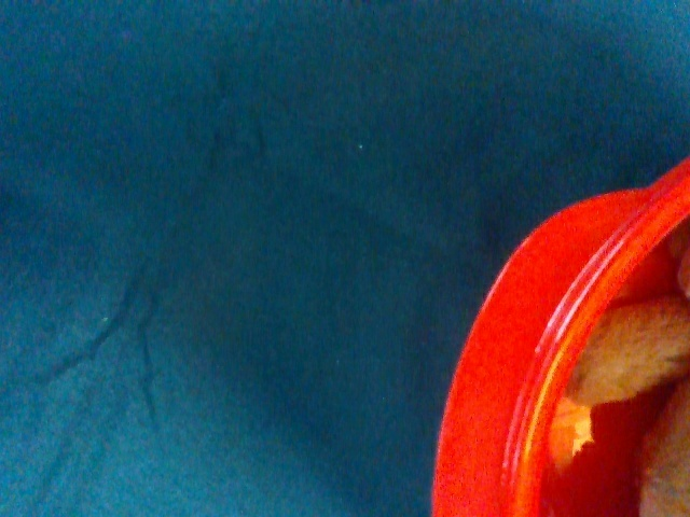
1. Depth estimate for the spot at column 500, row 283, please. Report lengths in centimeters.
Roughly 13.4 cm from the viewpoint.
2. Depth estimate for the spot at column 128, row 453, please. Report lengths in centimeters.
Roughly 22.9 cm from the viewpoint.
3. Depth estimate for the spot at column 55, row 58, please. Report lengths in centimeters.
Roughly 22.9 cm from the viewpoint.
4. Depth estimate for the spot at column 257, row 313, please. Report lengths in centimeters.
Roughly 22.8 cm from the viewpoint.
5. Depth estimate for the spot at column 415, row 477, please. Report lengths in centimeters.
Roughly 22.7 cm from the viewpoint.
